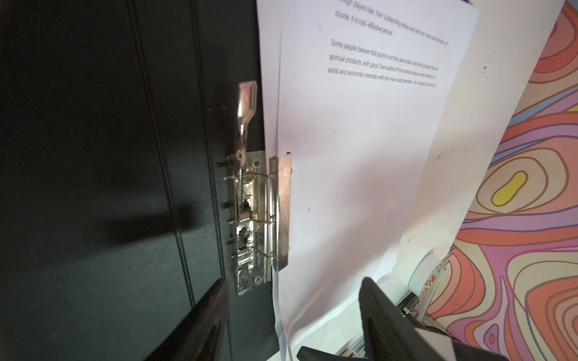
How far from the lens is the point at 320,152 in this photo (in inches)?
5.49

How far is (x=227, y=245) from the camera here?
124mm

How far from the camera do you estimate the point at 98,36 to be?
6.5 cm

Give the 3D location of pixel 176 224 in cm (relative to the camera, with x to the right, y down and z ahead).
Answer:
(-5.7, 2.2, 10.2)

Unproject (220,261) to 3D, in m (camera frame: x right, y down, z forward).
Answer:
(-0.043, 0.049, 0.126)

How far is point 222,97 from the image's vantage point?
93mm

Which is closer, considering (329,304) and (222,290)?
(222,290)

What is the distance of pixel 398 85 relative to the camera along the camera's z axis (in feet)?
0.537

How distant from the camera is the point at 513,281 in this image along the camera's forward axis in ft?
1.682

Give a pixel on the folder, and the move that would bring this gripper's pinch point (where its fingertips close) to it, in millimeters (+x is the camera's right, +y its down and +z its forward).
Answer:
(109, 156), offset (-69, -58, -17)

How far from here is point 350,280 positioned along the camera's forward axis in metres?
0.248

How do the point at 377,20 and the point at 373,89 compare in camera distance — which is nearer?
the point at 377,20

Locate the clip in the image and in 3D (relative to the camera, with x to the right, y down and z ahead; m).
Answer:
(259, 212), at (-0.019, 0.020, 0.125)

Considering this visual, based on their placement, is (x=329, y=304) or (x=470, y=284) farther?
(x=470, y=284)

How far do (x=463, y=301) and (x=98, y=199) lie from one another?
0.880 metres

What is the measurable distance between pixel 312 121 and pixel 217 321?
0.107 metres

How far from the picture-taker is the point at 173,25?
75 millimetres

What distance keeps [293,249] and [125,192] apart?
0.116 metres
